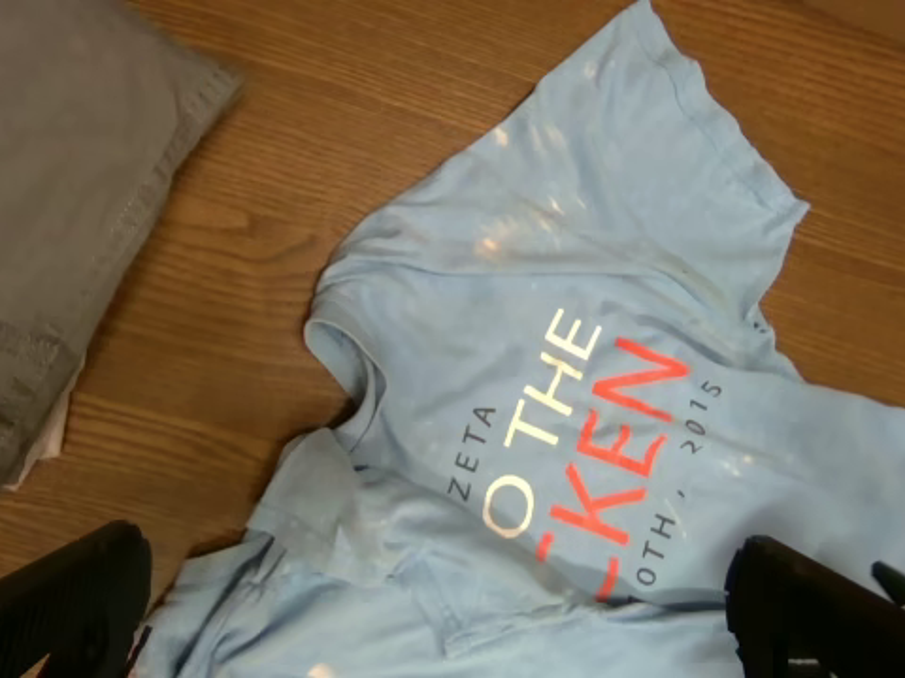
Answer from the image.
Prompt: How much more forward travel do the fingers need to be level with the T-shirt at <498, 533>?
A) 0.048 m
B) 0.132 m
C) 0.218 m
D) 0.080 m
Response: C) 0.218 m

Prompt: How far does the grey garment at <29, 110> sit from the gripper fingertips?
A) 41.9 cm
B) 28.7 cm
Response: B) 28.7 cm

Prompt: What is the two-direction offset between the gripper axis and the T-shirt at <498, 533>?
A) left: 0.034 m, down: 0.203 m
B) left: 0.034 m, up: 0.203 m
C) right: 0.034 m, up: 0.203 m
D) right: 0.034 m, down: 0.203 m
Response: D) right: 0.034 m, down: 0.203 m

